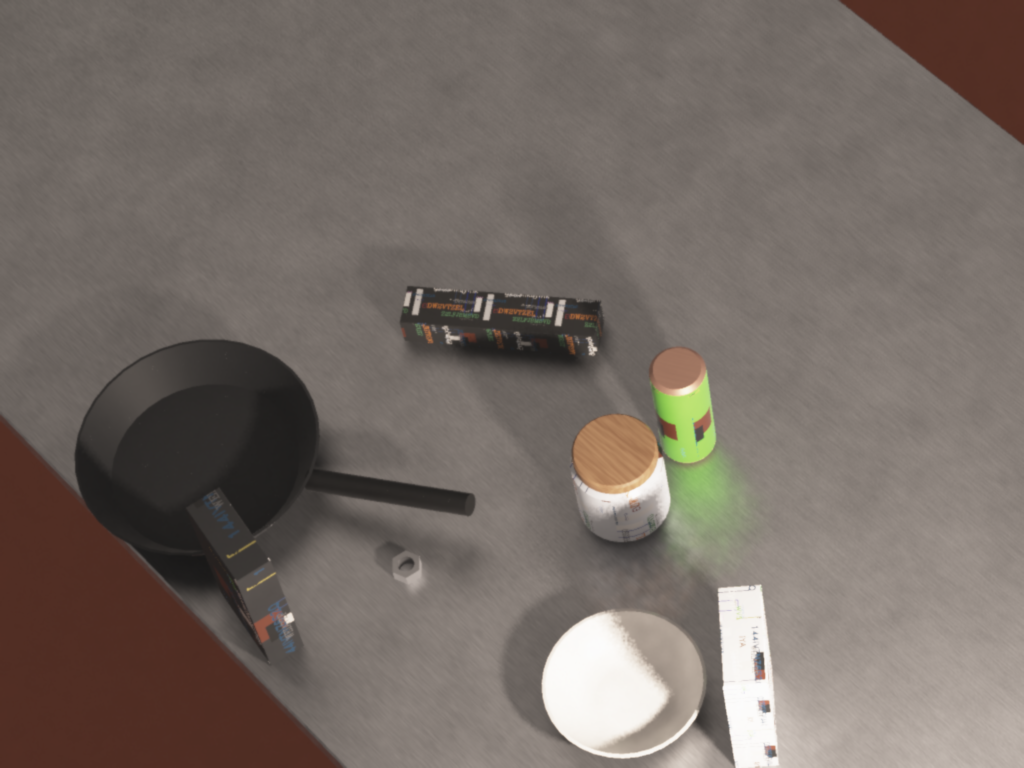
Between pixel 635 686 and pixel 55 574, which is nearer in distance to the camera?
pixel 635 686

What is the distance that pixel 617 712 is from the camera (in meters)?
3.073

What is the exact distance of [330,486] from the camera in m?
3.186

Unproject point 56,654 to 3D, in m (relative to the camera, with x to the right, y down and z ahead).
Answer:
(-0.548, 0.326, 4.043)

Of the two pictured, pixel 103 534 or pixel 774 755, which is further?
pixel 103 534

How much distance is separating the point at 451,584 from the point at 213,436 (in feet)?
0.966

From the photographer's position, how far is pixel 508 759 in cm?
306.7

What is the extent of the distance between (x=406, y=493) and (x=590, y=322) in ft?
0.856

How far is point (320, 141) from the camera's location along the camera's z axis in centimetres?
345.2

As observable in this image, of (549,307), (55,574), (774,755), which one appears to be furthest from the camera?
(55,574)

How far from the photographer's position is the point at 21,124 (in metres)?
3.511

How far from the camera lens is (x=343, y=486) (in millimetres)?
3180

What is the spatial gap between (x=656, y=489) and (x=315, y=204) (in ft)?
1.734

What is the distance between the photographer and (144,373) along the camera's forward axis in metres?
3.293

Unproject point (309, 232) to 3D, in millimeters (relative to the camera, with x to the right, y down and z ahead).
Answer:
(-205, -153, 3396)

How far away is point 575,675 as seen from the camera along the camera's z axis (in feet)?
10.137

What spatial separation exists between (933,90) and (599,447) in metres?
0.573

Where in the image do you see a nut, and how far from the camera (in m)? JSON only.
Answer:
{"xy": [403, 560], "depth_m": 3.179}

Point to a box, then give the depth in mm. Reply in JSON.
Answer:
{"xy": [245, 576], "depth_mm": 3004}
